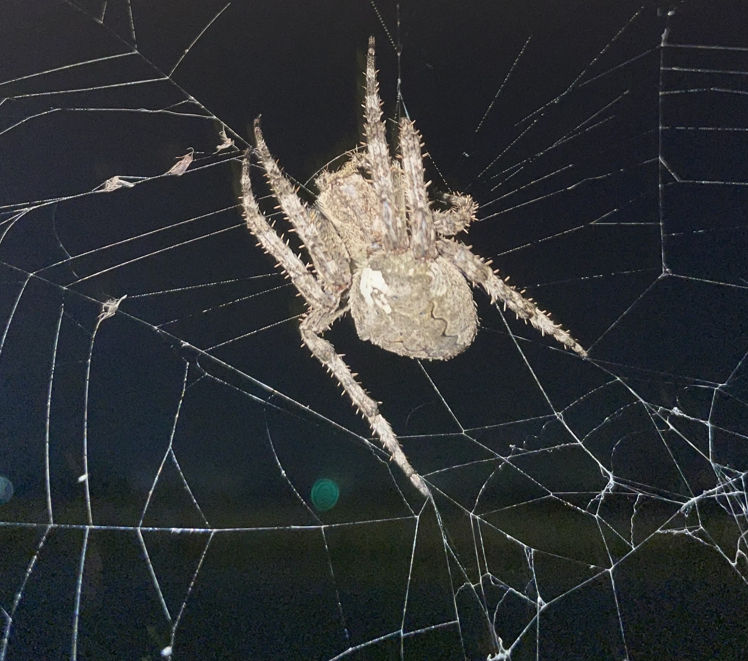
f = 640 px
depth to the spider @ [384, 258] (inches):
2.7
